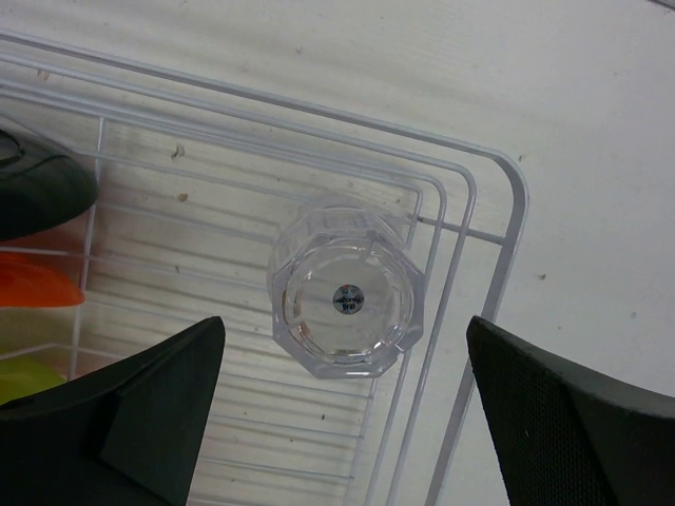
Operator: What is the depth value of pixel (x=139, y=124)?
Robot: ~253 mm
Operator: In this picture, how far from the camera is pixel (x=57, y=383)?
Robot: ~230 mm
Operator: Checking: how far is pixel (x=261, y=458) from my camera right now?
Robot: ~301 mm
Operator: Any idea how far pixel (x=261, y=458) is from pixel (x=244, y=422)?
Robot: ~31 mm
